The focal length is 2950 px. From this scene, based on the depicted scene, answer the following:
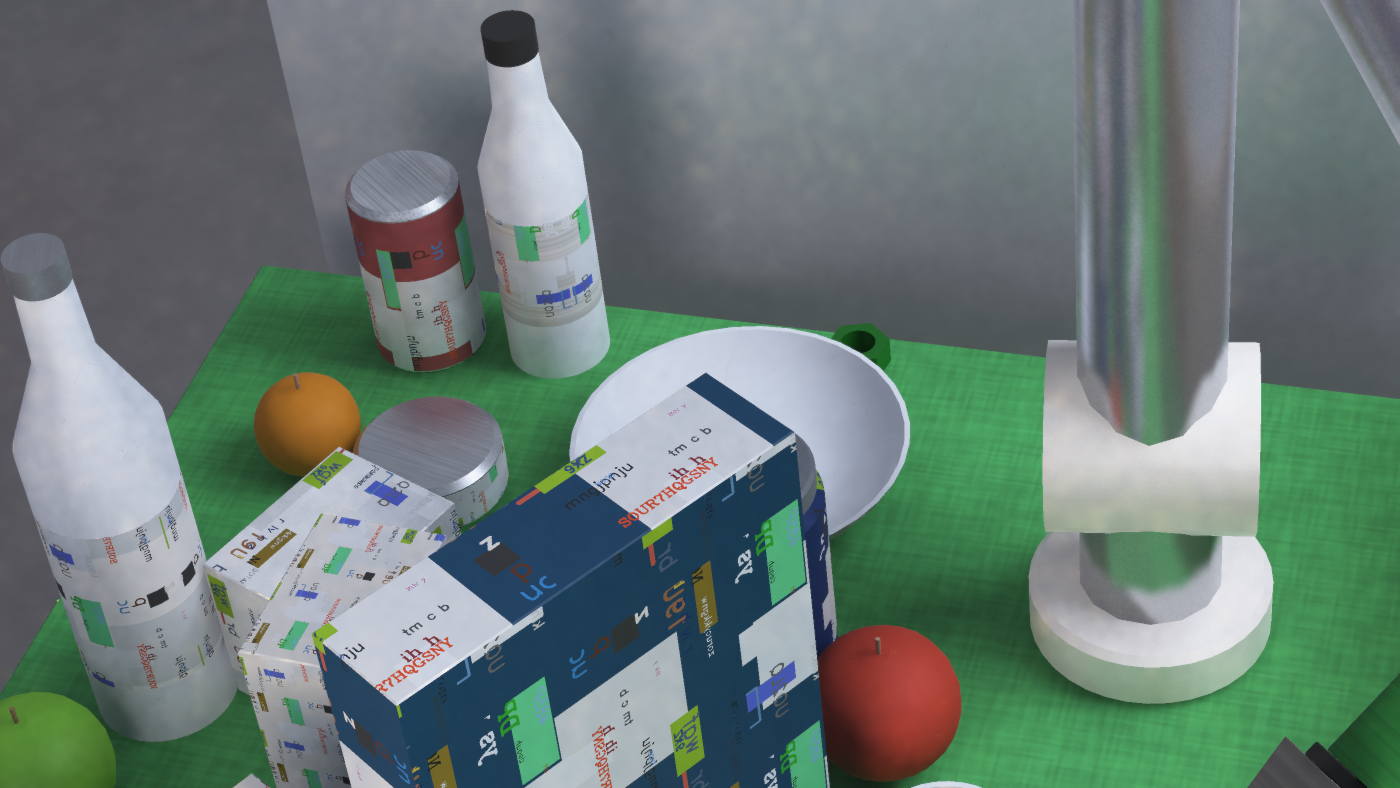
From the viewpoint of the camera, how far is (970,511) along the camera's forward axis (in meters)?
1.627

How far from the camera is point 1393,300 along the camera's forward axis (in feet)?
5.722

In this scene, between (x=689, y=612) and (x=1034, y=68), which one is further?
(x=1034, y=68)

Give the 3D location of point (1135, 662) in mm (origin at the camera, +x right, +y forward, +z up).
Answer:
(220, 1489, -135)

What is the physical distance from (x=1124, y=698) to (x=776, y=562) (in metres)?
0.303

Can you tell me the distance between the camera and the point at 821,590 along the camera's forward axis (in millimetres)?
1473

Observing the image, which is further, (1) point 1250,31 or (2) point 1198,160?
(1) point 1250,31

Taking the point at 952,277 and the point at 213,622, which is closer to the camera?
the point at 213,622

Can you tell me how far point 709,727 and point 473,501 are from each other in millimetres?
375

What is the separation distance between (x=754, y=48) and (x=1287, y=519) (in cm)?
42.4

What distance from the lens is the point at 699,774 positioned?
4.314ft

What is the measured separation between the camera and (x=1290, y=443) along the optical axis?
1643 mm

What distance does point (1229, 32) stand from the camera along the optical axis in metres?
1.280

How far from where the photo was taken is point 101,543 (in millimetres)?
1458

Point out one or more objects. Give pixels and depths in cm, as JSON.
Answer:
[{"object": "can", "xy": [416, 260], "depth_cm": 169.6}]

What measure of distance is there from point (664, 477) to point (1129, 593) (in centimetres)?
35.7

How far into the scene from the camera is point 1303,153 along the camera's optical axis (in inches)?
66.61

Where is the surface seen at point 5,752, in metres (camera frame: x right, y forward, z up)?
(-0.344, 1.461, -0.177)
